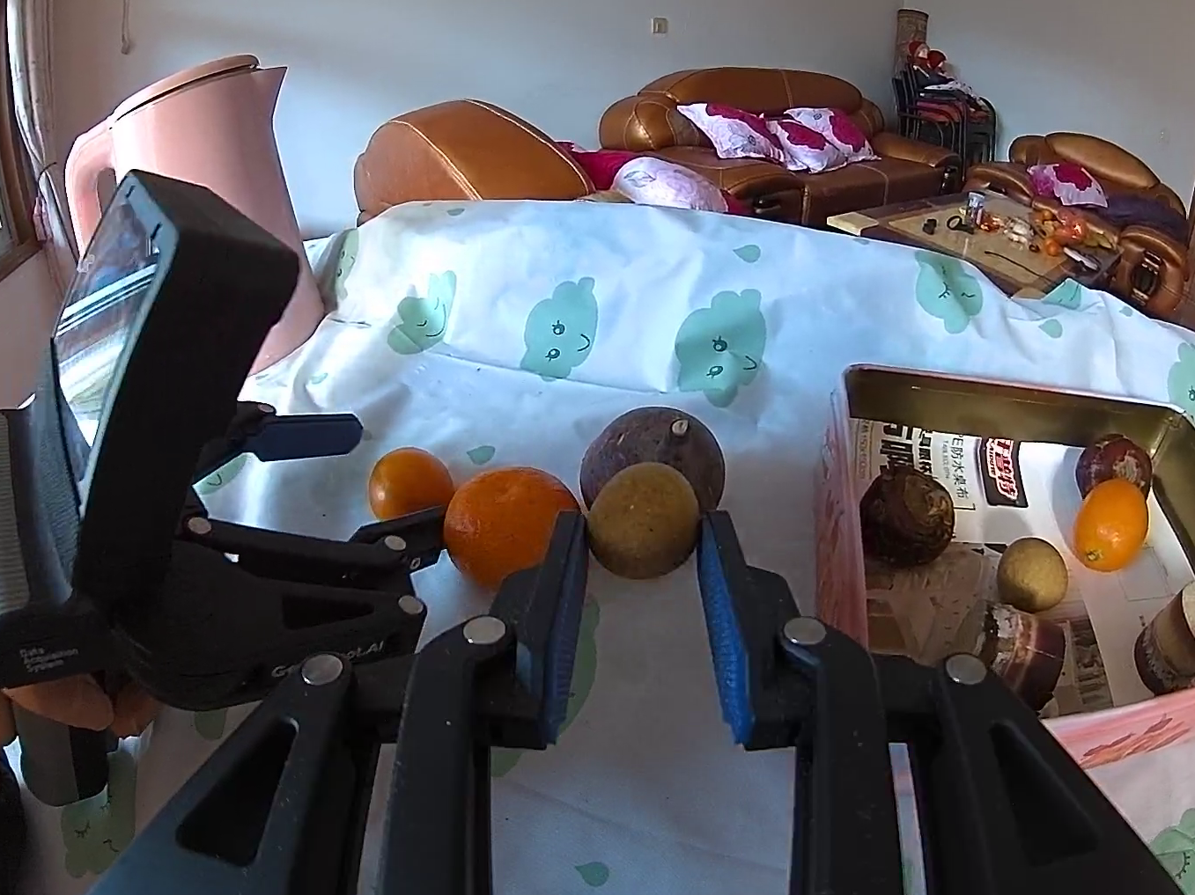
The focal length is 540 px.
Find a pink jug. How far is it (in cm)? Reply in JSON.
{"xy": [213, 121], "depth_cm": 22.7}
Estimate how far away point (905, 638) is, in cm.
15.0
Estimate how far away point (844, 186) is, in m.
2.205
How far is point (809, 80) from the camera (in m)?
2.794
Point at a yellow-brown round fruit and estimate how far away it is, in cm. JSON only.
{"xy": [643, 518], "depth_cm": 11.2}
